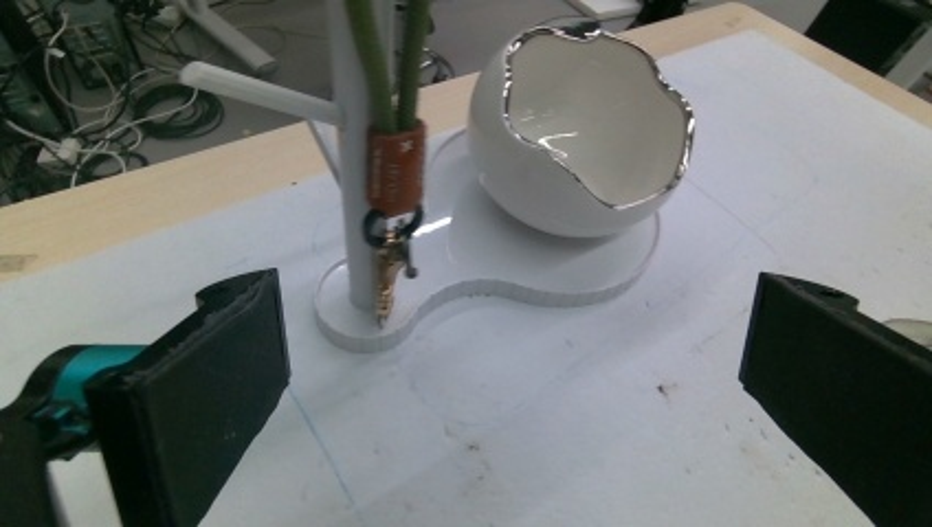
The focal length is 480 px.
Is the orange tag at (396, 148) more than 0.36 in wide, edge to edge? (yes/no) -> yes
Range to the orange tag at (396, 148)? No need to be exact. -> 16 cm, roughly.
